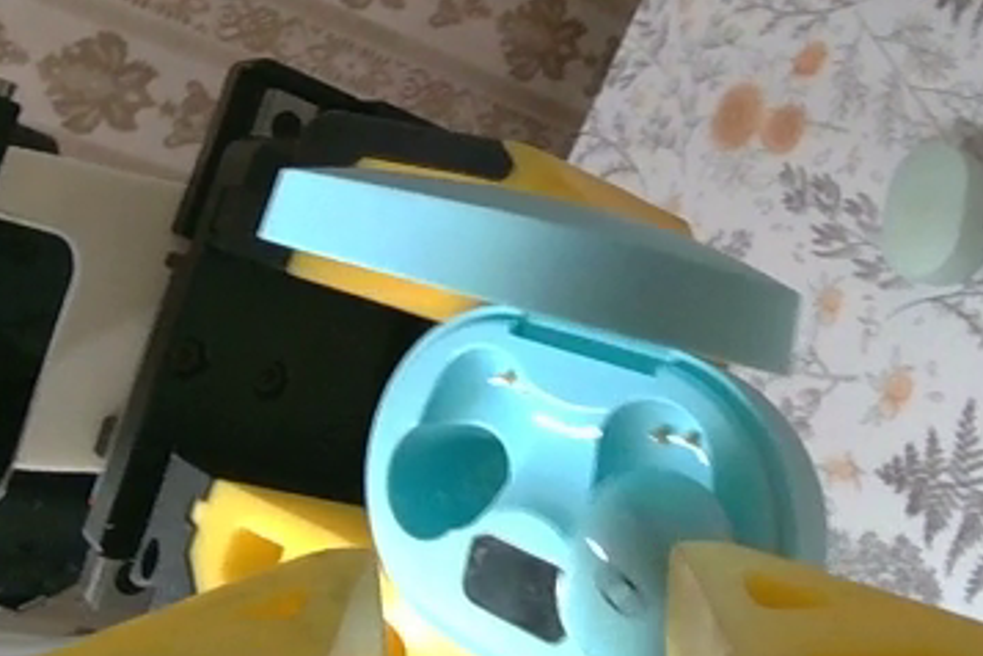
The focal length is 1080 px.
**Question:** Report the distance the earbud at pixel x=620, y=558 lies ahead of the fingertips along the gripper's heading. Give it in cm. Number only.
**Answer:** 1.2

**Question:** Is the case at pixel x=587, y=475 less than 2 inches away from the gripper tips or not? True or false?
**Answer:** true

